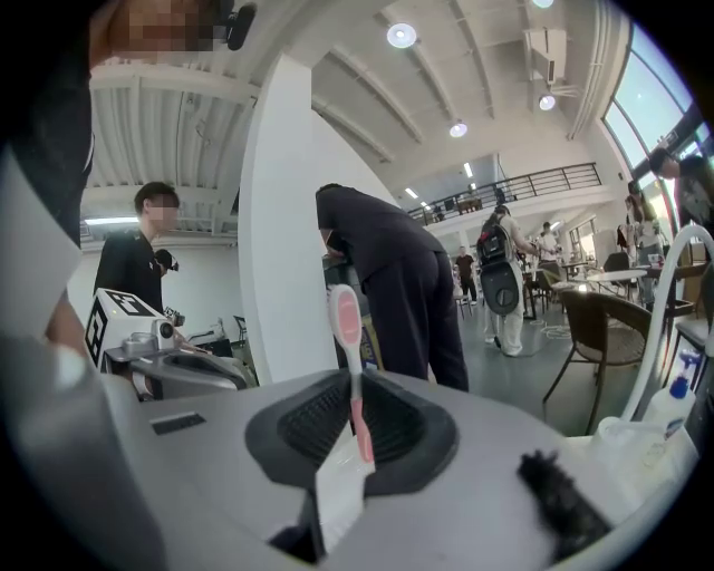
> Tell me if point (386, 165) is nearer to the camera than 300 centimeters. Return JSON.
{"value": false}
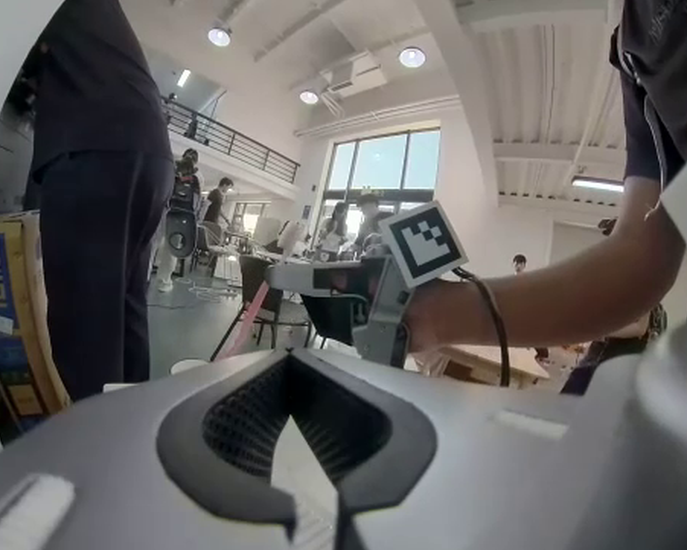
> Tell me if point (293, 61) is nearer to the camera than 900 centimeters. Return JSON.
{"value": true}
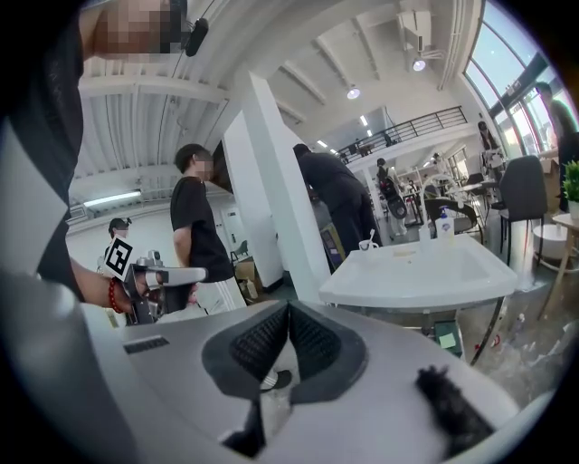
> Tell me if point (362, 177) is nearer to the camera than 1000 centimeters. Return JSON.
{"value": true}
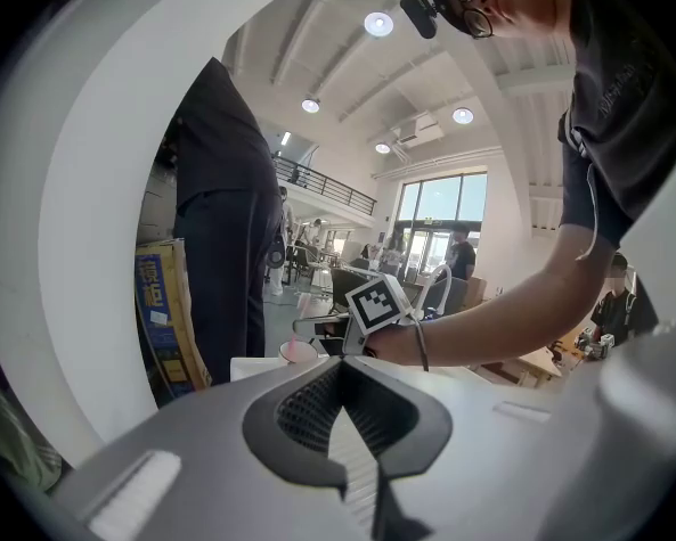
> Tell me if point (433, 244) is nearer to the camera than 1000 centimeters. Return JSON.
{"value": true}
